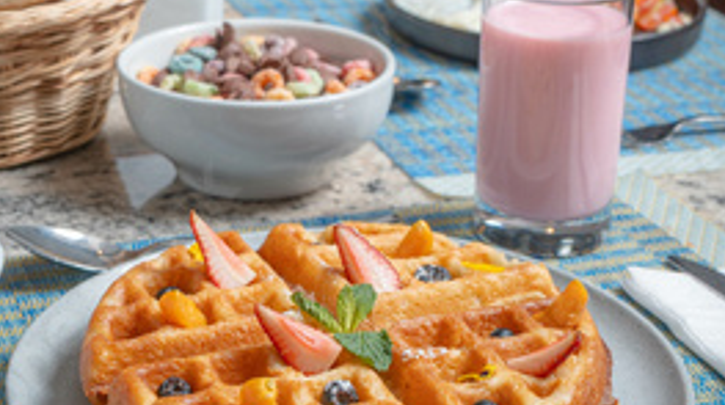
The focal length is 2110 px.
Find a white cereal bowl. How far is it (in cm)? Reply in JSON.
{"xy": [257, 125], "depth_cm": 102.5}
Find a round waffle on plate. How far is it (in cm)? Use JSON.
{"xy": [345, 367], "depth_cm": 82.8}
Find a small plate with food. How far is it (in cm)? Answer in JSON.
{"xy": [461, 12], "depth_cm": 131.9}
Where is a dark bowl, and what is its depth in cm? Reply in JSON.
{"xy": [470, 39], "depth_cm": 125.4}
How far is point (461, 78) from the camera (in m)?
1.254
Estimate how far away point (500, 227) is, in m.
1.016
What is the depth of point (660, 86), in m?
1.243
